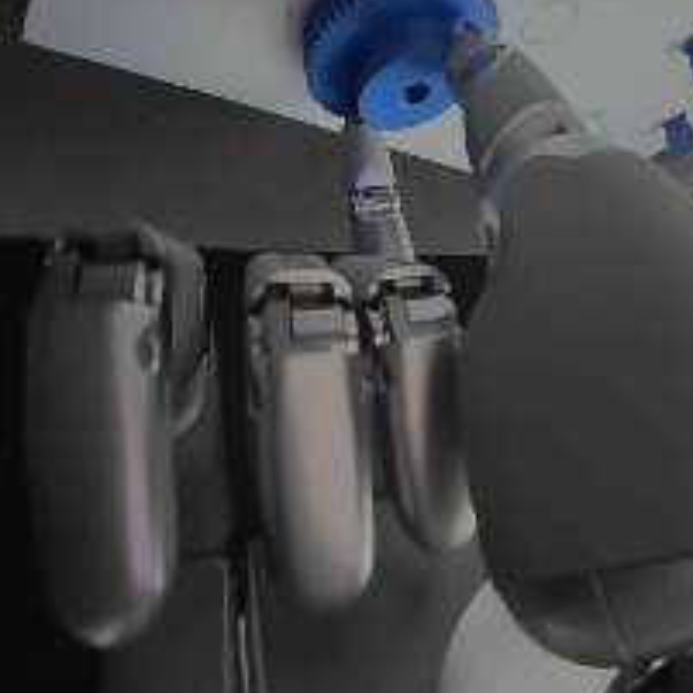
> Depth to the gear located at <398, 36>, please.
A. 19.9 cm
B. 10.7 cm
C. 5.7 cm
B
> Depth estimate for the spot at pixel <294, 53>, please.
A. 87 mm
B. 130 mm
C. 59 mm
B
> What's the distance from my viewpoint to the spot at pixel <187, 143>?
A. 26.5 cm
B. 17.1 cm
B
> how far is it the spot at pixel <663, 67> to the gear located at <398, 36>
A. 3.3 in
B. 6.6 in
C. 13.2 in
B
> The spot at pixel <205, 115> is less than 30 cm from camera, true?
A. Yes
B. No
A
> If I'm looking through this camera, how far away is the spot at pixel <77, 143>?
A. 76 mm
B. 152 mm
B
